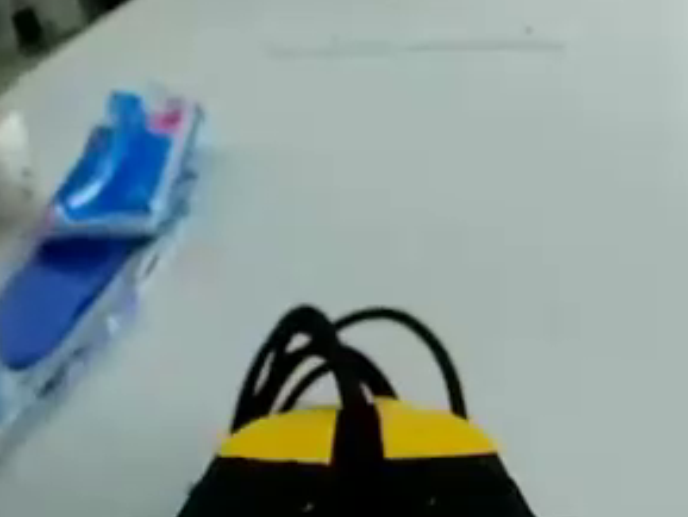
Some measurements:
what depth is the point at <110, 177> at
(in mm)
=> The depth is 290 mm.
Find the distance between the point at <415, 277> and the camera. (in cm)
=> Close to 24.7 cm.
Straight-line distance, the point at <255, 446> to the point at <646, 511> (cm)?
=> Looks like 15.0 cm.
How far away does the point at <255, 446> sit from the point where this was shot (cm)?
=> 8.9 cm or so.
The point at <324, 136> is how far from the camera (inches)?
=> The depth is 13.8 in.
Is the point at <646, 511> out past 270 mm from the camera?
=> no
